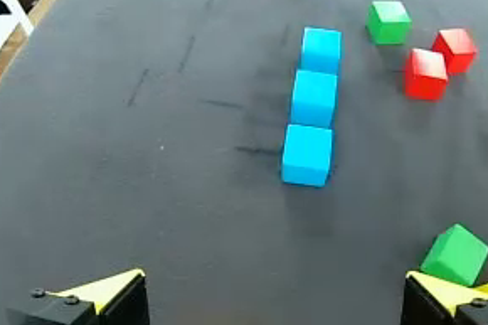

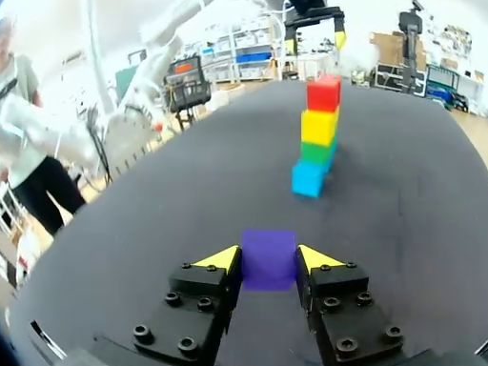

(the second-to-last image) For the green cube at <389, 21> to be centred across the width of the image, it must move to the left.
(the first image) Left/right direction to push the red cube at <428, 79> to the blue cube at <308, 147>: left.
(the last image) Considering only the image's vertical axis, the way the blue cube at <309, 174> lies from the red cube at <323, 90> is down.
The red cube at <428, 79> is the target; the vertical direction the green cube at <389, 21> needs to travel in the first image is down.
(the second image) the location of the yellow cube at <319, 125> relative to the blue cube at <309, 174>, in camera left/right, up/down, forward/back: 9 millimetres to the right, 51 millimetres up and 17 millimetres back
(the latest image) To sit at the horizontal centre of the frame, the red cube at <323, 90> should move left.
